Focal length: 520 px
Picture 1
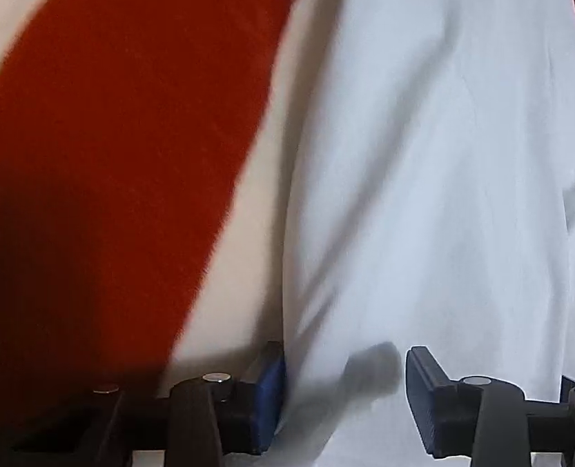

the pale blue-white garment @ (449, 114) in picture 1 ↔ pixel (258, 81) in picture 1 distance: 7.4 cm
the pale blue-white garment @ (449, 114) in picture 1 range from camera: 18.8 cm
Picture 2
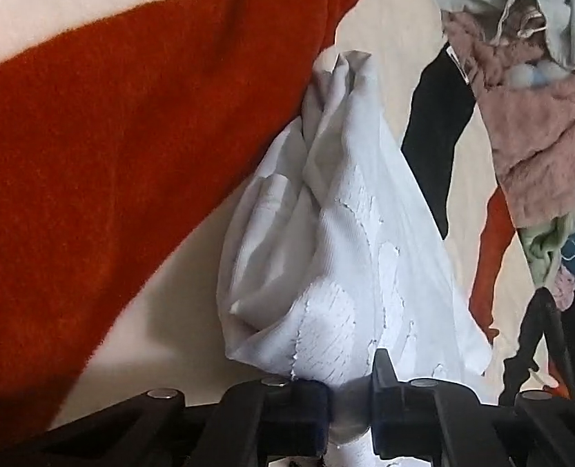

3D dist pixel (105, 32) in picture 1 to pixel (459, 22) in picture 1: 16.5 cm
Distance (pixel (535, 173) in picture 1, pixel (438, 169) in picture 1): 8.5 cm
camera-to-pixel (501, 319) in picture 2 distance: 59.9 cm
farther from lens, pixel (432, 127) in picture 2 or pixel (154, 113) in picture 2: pixel (432, 127) in picture 2
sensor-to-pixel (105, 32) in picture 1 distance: 13.9 cm
